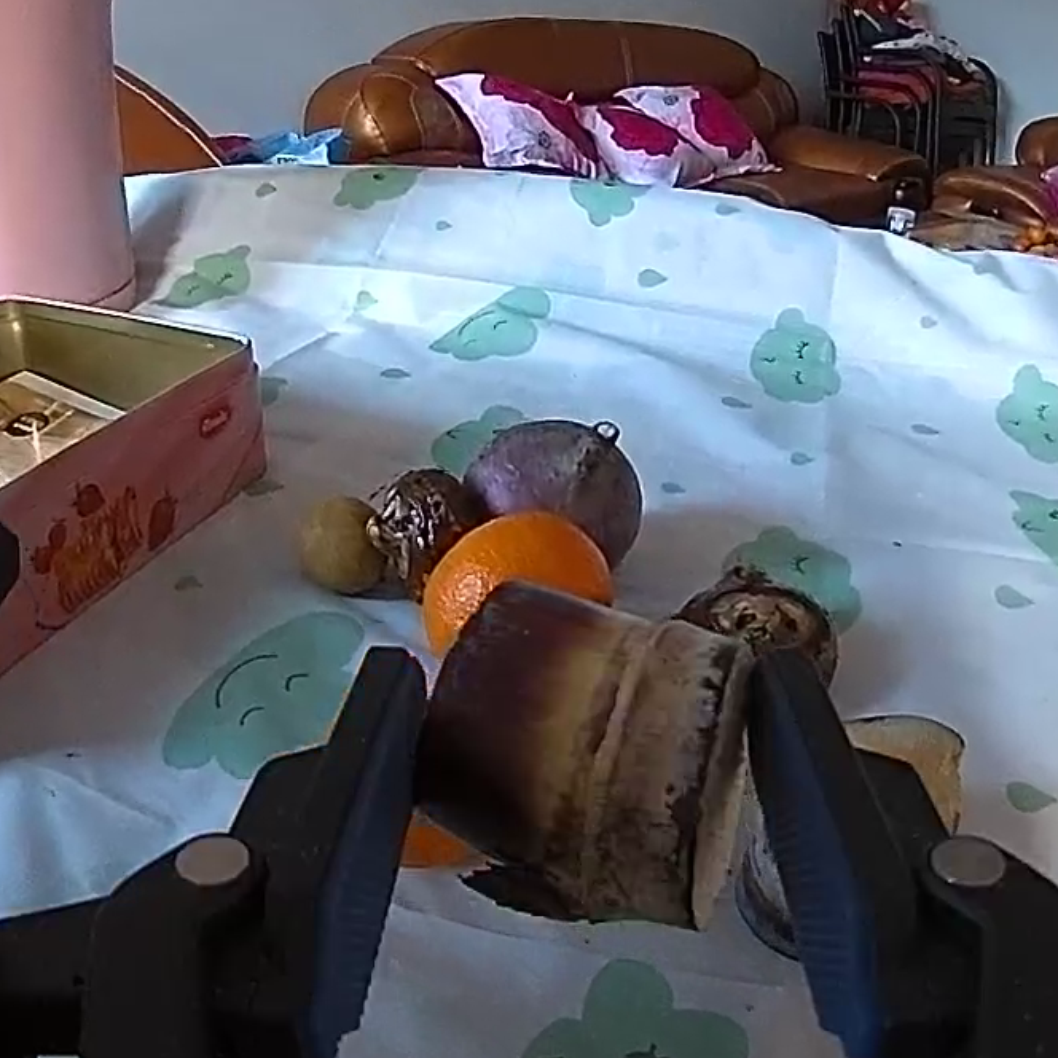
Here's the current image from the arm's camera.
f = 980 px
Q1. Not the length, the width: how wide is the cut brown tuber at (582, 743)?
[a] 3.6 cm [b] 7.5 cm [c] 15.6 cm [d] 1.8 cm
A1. a

